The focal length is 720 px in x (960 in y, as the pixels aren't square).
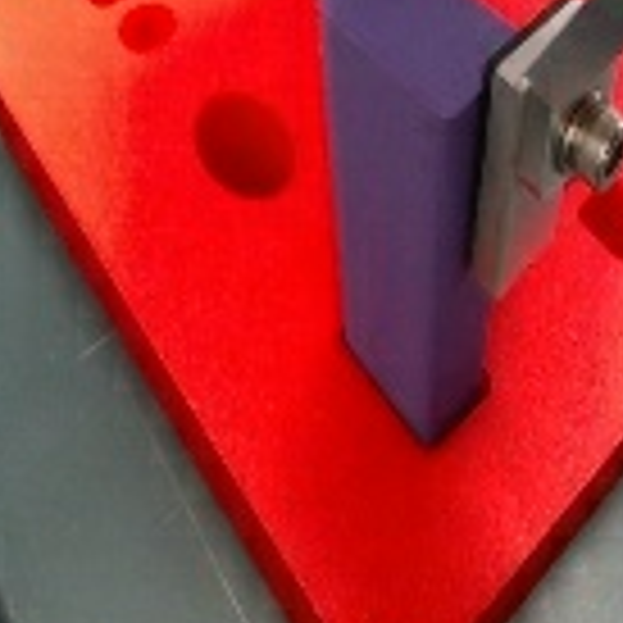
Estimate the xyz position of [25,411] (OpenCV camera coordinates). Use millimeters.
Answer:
(-91, 24, 239)

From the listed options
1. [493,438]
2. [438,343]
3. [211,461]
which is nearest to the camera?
[438,343]

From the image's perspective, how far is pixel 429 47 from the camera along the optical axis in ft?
0.378

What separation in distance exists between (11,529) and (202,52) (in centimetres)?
12.6

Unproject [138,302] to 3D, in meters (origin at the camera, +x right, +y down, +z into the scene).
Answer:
(-0.045, -0.002, 0.195)

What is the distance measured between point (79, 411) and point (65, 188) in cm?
5.6

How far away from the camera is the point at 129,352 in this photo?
0.246m

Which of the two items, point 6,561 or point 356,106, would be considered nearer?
point 356,106

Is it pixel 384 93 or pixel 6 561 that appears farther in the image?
pixel 6 561

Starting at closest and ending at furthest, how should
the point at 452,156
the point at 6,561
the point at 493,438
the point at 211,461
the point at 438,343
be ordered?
1. the point at 452,156
2. the point at 438,343
3. the point at 493,438
4. the point at 211,461
5. the point at 6,561

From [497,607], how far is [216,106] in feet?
0.461

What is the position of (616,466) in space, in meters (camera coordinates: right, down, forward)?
(0.085, 0.033, 0.192)

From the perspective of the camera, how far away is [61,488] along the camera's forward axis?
226 millimetres

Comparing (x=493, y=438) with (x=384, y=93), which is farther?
(x=493, y=438)

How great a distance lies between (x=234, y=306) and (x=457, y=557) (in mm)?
76

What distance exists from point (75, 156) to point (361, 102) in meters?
0.122

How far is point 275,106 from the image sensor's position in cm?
22.5

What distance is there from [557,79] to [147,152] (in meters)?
0.144

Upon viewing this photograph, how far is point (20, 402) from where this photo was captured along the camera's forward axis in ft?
0.791

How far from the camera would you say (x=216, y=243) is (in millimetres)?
203

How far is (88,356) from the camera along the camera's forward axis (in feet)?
0.811

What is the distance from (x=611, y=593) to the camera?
0.660 ft

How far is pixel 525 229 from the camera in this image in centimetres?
12.1
